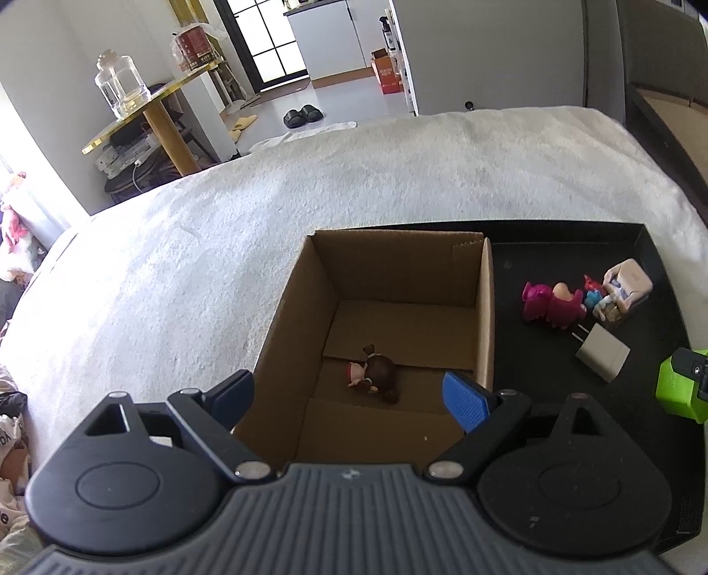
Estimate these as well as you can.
| nearer item, the spot at pixel 312,73 vs the spot at pixel 627,372 | the spot at pixel 627,372 |
| nearer item, the spot at pixel 434,448 vs the spot at pixel 277,43 | the spot at pixel 434,448 |
| nearer item, the spot at pixel 354,101 vs the spot at pixel 602,256 | the spot at pixel 602,256 |
| distance camera to the spot at pixel 308,535 | 1.7 inches |
| est. distance the spot at pixel 312,73 to the spot at pixel 277,43 | 25.1 inches |
| distance between the spot at pixel 602,256 and the spot at pixel 308,535 | 15.4 inches |
